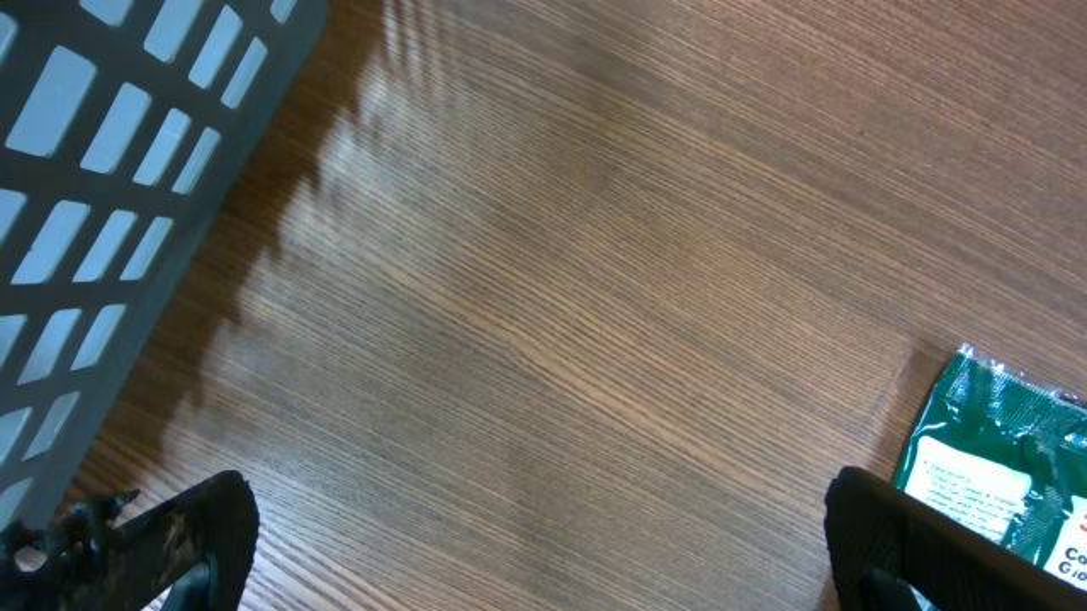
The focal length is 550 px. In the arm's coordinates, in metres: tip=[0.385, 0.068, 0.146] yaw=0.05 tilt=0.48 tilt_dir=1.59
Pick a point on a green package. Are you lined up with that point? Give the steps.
Green package: pixel (994, 455)
Spot straight below the gripper: (536, 387)
Gap right in the image ~ 0.212 m
Gap up in the image ~ -0.030 m
Image right, in the arm's axes = (cos(yaw), sin(yaw)) = (cos(0.05), sin(0.05)) = (0.999, 0.050)
Image up, in the arm's axes = (-sin(yaw), cos(yaw)) = (-0.050, 0.999)
Move = gap right * image right + gap up * image up = 0.212 * (0.999, 0.050) + (-0.030) * (-0.050, 0.999) = (0.213, -0.019) m
Goal = tip + move = (0.385, 0.068) + (0.213, -0.019) = (0.598, 0.049) m
Distance to move = sqrt(0.213**2 + (-0.019)**2) = 0.214 m
Lined up (within 0.02 m)? 0.214 >= 0.02, so no
